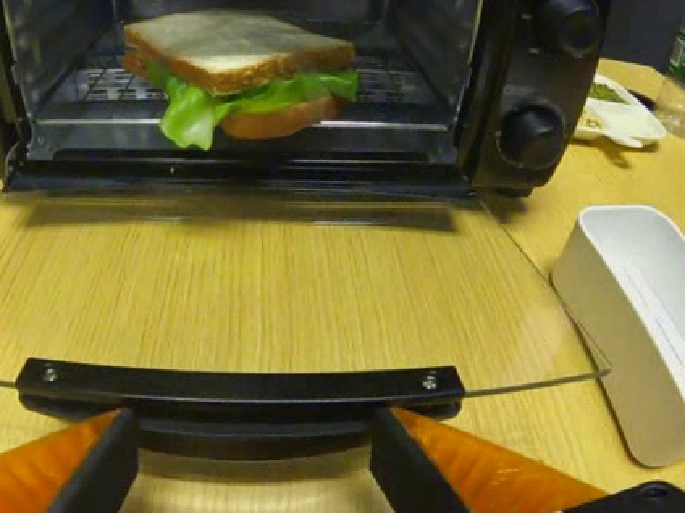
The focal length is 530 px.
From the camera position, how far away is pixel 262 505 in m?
0.16

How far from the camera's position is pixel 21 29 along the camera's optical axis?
20.7 centimetres

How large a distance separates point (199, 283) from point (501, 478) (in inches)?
6.58

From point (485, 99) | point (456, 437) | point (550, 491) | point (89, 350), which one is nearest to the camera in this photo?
point (550, 491)

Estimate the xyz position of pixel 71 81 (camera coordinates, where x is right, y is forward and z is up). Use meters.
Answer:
(-0.167, 0.271, 0.123)

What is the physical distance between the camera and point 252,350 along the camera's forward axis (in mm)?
205

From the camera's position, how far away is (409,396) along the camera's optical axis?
15.1cm

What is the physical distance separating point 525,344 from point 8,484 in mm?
203

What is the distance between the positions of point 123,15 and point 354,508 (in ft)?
1.38

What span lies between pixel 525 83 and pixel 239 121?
0.14m

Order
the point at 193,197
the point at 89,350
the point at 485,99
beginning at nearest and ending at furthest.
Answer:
the point at 89,350 < the point at 485,99 < the point at 193,197

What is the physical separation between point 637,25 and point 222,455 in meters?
0.81

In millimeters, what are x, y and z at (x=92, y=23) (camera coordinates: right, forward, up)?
(-177, 304, 190)

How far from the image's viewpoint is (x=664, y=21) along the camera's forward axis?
601mm

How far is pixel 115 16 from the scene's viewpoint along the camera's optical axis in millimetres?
346

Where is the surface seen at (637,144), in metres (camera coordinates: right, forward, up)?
(0.227, 0.337, 0.087)

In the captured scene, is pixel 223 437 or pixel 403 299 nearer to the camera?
pixel 223 437

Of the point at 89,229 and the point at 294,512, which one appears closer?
the point at 294,512

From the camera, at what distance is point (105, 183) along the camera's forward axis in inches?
9.53

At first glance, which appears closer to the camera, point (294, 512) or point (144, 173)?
point (294, 512)

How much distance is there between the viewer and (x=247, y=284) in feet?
0.76

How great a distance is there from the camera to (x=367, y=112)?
0.873ft

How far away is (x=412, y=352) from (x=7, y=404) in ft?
0.55
